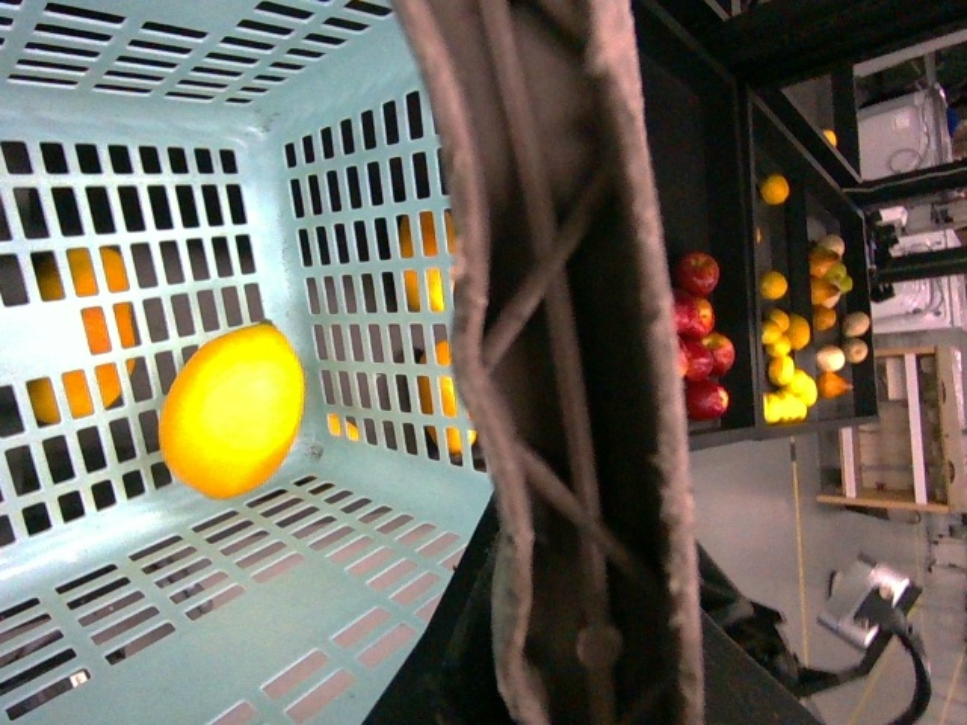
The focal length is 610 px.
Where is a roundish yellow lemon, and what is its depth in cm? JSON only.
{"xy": [231, 410], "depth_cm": 27.8}
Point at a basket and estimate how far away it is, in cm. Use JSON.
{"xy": [183, 591], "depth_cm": 26.4}
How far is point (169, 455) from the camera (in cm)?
27.5
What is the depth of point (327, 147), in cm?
30.8
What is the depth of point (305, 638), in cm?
23.5
